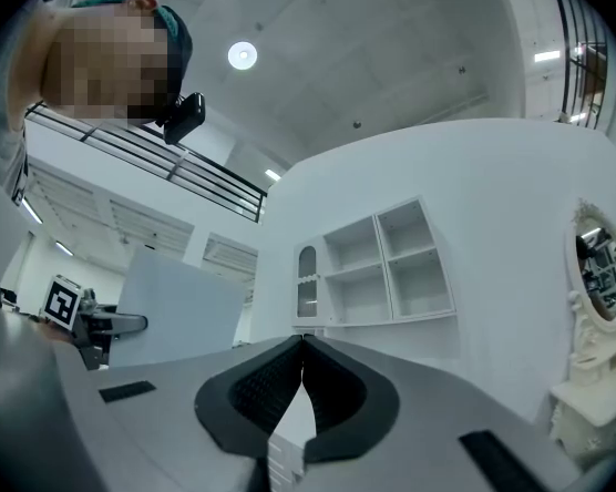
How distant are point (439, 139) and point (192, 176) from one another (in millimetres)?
3103

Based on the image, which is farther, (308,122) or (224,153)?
(308,122)

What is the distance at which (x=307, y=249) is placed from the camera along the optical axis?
4.220ft

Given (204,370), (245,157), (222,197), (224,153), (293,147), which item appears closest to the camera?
(204,370)

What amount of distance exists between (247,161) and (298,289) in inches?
153.24

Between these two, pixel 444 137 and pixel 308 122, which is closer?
pixel 444 137

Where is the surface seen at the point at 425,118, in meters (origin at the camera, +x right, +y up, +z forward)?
(3.308, 3.582, 3.444)

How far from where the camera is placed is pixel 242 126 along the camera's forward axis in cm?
311.0

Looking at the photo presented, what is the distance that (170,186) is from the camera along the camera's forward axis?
5.592 ft

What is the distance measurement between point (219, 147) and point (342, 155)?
8.990 feet

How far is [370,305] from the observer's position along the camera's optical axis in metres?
1.049

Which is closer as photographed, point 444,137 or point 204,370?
point 204,370

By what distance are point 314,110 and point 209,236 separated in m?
4.064

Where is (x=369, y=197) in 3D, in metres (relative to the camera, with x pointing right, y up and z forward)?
(0.532, 0.418, 1.375)

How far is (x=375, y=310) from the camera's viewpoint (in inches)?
39.98

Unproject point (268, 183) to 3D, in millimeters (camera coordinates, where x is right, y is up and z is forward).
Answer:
(-1080, 1731, 4388)

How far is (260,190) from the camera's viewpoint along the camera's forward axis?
3.028m

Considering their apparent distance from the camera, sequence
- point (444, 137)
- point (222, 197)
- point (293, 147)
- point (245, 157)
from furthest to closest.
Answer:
point (293, 147) → point (245, 157) → point (222, 197) → point (444, 137)

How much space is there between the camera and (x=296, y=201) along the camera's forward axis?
7.126ft

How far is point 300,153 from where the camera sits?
443.0 centimetres

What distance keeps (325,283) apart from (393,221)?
60.9 centimetres

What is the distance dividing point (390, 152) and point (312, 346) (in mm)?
1789

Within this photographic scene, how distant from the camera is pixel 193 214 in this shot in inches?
73.21
